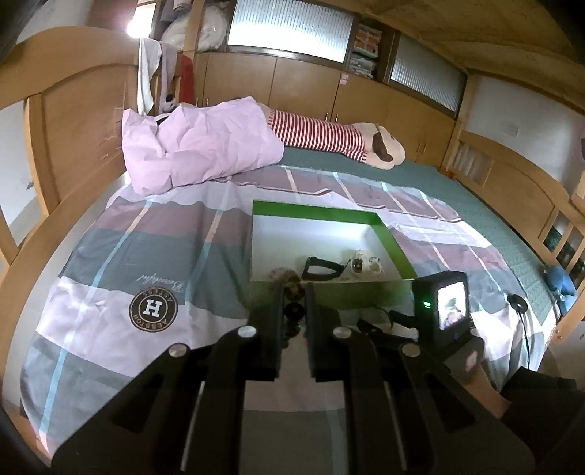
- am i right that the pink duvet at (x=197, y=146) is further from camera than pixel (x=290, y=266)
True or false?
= True
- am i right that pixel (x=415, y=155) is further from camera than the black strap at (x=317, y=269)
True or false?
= True
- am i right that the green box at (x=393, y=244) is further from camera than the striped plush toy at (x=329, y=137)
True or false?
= False
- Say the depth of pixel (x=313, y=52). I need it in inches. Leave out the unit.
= 39.8
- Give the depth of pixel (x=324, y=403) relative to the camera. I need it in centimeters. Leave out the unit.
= 21.5
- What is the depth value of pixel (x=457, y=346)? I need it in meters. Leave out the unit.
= 0.160
